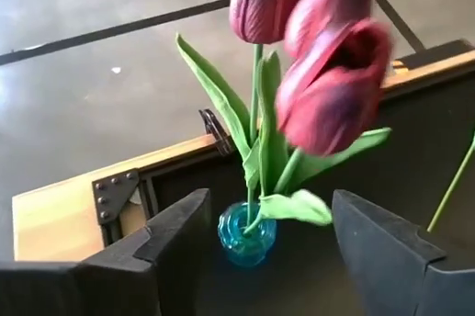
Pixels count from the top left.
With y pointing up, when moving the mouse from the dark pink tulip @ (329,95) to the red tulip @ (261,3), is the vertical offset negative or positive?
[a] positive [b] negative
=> a
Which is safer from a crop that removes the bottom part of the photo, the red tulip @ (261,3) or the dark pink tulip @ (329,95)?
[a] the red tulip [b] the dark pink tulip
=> a
